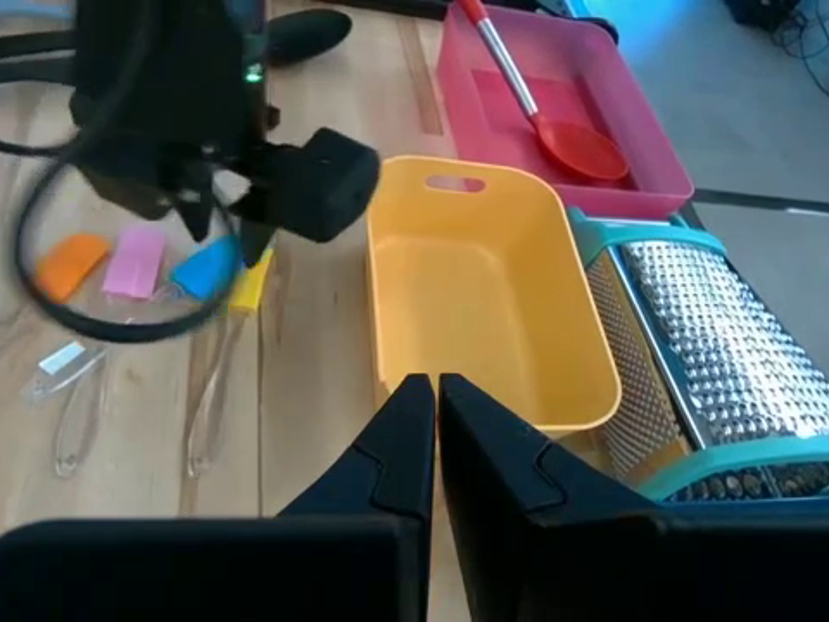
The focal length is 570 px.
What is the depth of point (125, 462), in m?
0.323
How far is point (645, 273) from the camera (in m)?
0.383
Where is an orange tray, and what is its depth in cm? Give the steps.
Location: (484, 313)
Edge pixels: (372, 297), (591, 297)
Apparent size = 591 - 372 = 219 px
True size ~ 15.6 cm
Depth = focal length * true size / apparent size = 570 * 15.6 / 219 = 40.6 cm
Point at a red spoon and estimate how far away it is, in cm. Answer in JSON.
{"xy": [579, 147], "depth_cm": 55.8}
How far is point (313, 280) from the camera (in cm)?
42.2
